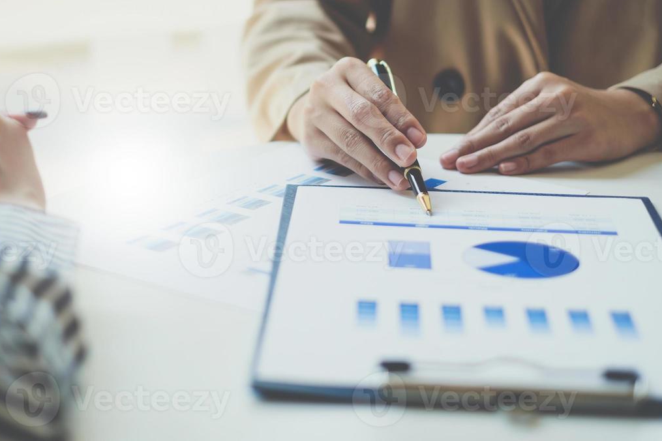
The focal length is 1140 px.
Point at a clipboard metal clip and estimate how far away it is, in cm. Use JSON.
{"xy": [504, 385], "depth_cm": 52.2}
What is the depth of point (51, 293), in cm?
54.3
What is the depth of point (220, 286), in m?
0.61
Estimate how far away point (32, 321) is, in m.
0.53
